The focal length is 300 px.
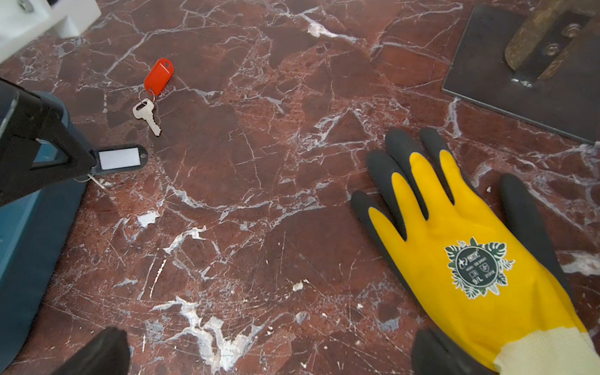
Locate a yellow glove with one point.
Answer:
(472, 260)

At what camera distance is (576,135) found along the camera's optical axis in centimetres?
32.2

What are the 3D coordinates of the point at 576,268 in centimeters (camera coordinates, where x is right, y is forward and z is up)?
(22.6, 27.8, -6.0)

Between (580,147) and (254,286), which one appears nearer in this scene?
(254,286)

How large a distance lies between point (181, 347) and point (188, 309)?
0.089 feet

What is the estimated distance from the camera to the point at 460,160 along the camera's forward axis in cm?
31.5

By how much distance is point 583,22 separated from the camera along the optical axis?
277 millimetres

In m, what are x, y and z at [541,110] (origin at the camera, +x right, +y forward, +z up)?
(0.244, 0.332, 0.075)

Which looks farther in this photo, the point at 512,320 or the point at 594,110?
the point at 594,110

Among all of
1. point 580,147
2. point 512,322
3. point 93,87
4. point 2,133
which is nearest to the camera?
point 2,133

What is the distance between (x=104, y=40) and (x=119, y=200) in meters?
0.23

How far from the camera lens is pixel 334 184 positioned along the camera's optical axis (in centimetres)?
30.2

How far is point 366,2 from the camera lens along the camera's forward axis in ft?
1.31

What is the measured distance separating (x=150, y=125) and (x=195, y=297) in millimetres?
186

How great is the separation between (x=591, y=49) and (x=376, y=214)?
0.32 metres

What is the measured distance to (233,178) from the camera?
303 millimetres

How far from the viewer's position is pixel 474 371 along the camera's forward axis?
0.08m

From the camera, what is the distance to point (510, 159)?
0.32m
